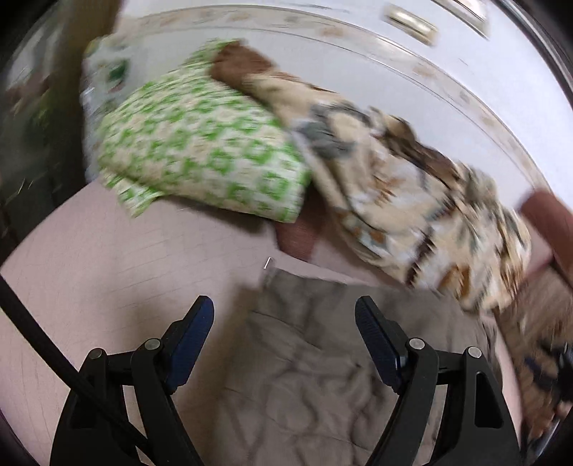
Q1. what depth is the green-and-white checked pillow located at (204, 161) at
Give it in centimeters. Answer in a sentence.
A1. The photo places the green-and-white checked pillow located at (204, 161) at a depth of 32.9 centimetres.

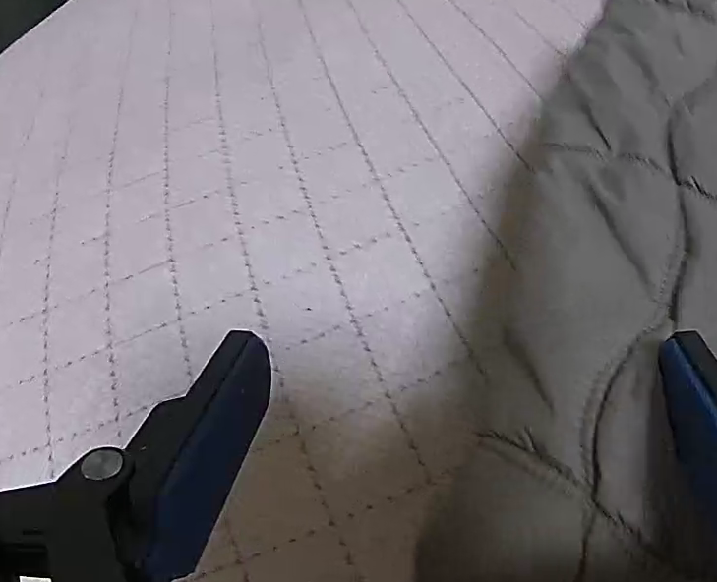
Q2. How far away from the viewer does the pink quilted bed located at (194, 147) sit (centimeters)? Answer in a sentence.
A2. Seen from the camera, the pink quilted bed located at (194, 147) lies at a depth of 32.0 centimetres.

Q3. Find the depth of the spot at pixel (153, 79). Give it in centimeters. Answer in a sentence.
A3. The depth of the spot at pixel (153, 79) is 37.8 centimetres.

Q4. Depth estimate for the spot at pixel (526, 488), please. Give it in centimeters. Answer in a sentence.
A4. Relative to the camera, the spot at pixel (526, 488) sits at a depth of 11.5 centimetres.

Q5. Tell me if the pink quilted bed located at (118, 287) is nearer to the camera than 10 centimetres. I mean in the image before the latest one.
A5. No.

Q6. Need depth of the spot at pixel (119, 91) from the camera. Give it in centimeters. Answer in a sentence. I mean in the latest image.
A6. The camera is separated from the spot at pixel (119, 91) by 37.7 centimetres.

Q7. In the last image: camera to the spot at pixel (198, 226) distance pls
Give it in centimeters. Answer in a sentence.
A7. The spot at pixel (198, 226) has a depth from the camera of 28.1 centimetres.

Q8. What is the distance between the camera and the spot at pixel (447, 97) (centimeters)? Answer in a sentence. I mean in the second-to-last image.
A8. The spot at pixel (447, 97) lies at roughly 45.2 centimetres from the camera.

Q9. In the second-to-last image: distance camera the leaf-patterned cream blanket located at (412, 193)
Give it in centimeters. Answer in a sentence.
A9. From where the picture was taken, the leaf-patterned cream blanket located at (412, 193) is about 43.2 centimetres away.

